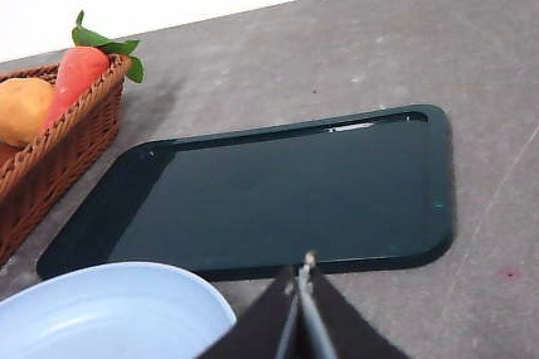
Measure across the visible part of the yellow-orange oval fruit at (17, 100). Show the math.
Actual size ≈ 5.9 cm
Endpoints: (1, 140), (27, 78)
Size in pixels = √((27 − 1)² + (140 − 78)²) = 67 px
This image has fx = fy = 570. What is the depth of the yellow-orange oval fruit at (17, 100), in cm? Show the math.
Distance from the camera = focal length × actual size ÷ size in pixels = 570 × 5.9 ÷ 67 = 50.2 cm
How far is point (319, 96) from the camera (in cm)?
48.7
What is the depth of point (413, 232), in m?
0.309
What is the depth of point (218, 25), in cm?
73.0
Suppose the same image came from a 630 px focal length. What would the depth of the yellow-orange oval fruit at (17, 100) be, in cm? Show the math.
Distance from the camera = focal length × actual size ÷ size in pixels = 630 × 5.9 ÷ 67 = 55.5 cm
